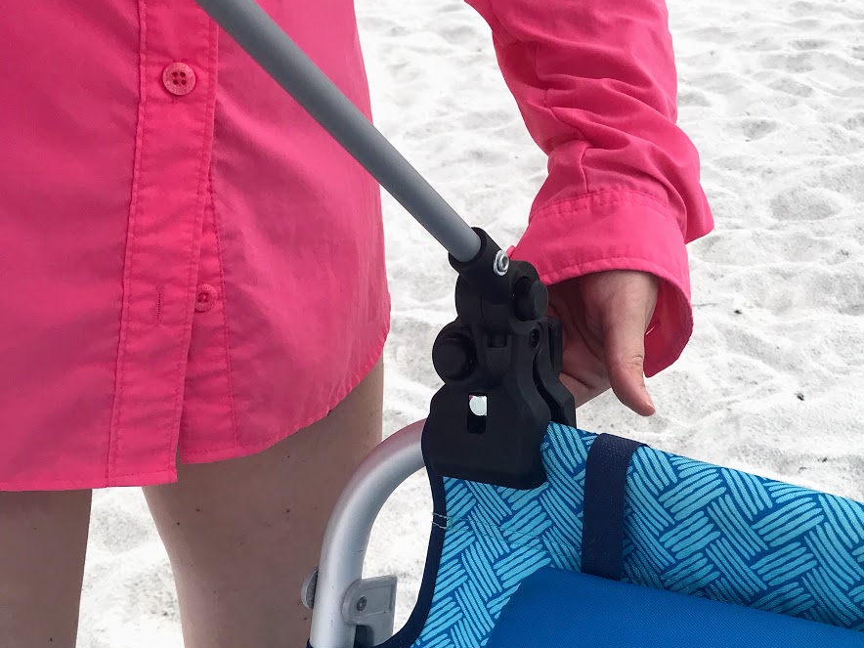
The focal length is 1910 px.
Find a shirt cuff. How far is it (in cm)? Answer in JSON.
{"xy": [618, 248], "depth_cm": 112.3}
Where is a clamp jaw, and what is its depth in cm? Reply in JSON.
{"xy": [496, 376], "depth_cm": 97.7}
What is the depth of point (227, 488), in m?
1.220
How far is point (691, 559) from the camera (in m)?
1.015
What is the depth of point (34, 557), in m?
1.121
